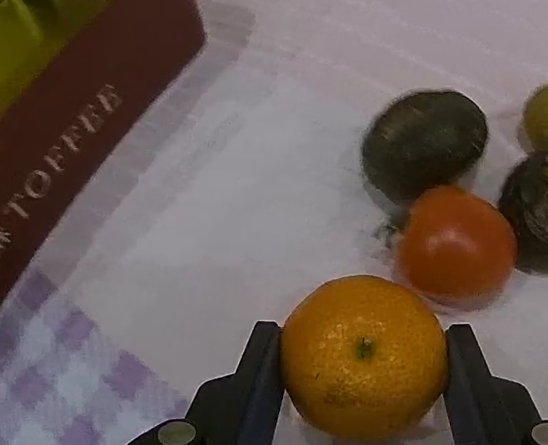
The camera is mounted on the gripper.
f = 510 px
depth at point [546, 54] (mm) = 185
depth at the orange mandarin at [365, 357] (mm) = 100
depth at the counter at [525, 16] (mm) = 198
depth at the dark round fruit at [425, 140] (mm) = 141
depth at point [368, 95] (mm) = 188
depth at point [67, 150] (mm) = 176
